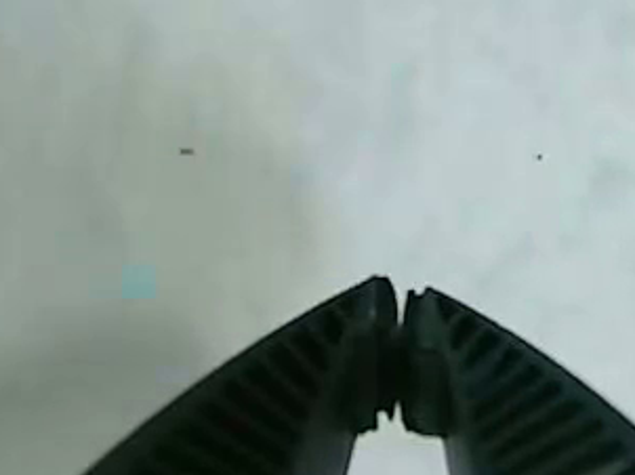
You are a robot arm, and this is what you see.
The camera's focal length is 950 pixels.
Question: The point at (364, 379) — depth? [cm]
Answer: About 12 centimeters.

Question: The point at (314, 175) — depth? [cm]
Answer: About 15 centimeters.

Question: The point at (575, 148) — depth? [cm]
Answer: About 16 centimeters.

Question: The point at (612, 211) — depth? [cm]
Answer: About 17 centimeters.

